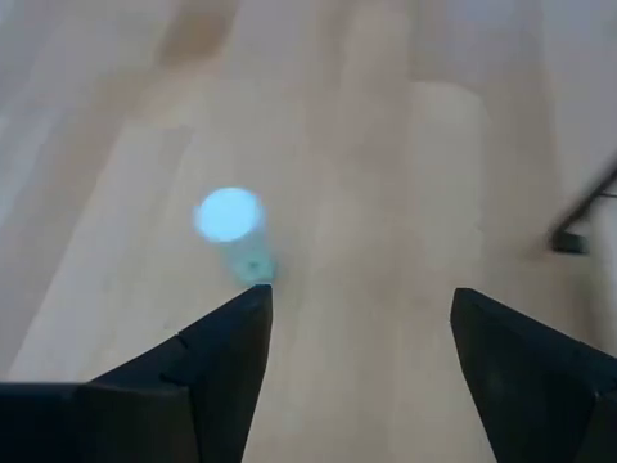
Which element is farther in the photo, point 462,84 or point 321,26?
point 321,26

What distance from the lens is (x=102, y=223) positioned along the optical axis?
25.3cm

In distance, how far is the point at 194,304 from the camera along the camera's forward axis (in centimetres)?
22.5

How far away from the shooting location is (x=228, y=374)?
0.229 feet

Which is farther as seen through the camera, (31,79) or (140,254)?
(31,79)

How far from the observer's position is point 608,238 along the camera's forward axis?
0.575ft

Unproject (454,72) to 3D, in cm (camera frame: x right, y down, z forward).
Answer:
(10.3, -11.2, 28.9)

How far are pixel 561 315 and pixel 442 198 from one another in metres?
0.088

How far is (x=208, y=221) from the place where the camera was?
17.7 cm

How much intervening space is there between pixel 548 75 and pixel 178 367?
315mm

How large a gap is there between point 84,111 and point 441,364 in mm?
285

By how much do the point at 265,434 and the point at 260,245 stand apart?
88mm

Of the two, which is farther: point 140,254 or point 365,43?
point 365,43

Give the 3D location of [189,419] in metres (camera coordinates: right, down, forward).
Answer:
(-0.016, 0.025, 0.056)

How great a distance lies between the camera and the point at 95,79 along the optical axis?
1.022ft

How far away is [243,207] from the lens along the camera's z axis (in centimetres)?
17.8

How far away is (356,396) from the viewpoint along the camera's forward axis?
197 mm

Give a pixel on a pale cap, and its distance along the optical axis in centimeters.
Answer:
(228, 215), 17.8 centimeters
